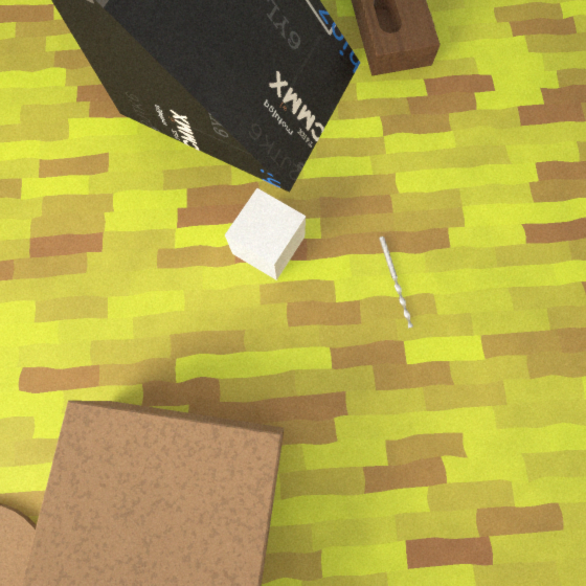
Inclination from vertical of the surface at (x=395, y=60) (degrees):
0 degrees
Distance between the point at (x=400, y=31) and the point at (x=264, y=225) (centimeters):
17.6 cm
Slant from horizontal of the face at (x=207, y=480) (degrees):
0 degrees
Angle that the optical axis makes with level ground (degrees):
77 degrees
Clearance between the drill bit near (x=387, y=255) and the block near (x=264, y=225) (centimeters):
4.9 cm
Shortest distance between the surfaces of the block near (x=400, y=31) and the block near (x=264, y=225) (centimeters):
13.2 cm
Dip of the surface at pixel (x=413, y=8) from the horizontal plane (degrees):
0 degrees
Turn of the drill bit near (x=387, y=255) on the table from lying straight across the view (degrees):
75 degrees
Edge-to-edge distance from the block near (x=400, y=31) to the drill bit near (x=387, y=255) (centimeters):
12.5 cm
